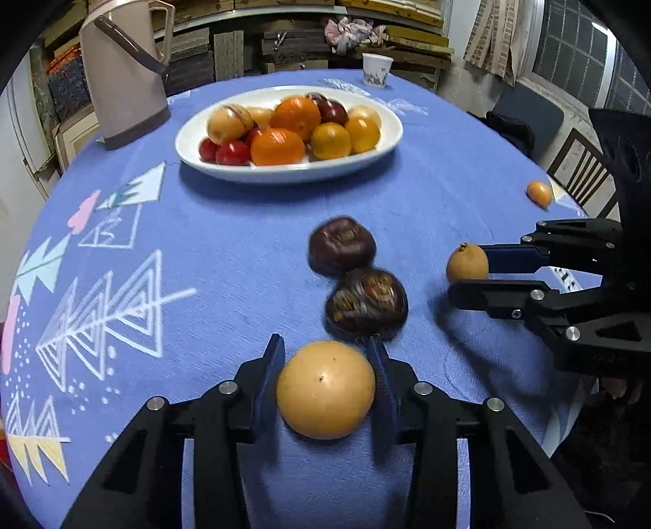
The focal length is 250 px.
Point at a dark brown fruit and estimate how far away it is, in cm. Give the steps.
Location: (342, 245)
Edge pixels: (309, 255), (371, 234)
Size in pixels = √((371 − 309)² + (255 − 234)²) = 65 px
Actual size ≈ 4.2 cm
Distance from the camera = focal length × actual size ÷ size in pixels = 250 × 4.2 ÷ 65 = 16.2 cm
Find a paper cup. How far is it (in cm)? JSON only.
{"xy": [376, 66], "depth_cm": 41.1}
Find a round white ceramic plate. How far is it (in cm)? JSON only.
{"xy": [191, 134], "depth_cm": 22.9}
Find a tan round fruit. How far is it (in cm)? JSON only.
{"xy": [326, 384], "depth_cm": 8.8}
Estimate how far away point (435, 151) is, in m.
0.274
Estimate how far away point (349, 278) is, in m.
0.137
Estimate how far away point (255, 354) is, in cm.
12.9
